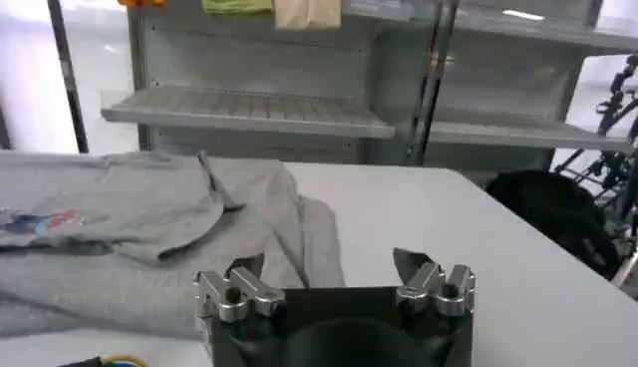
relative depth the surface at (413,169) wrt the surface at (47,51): -81.2 cm.
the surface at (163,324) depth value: 22.8 cm.
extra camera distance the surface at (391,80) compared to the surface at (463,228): 79.8 cm.
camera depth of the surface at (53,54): 140.0 cm.
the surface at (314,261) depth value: 31.3 cm.
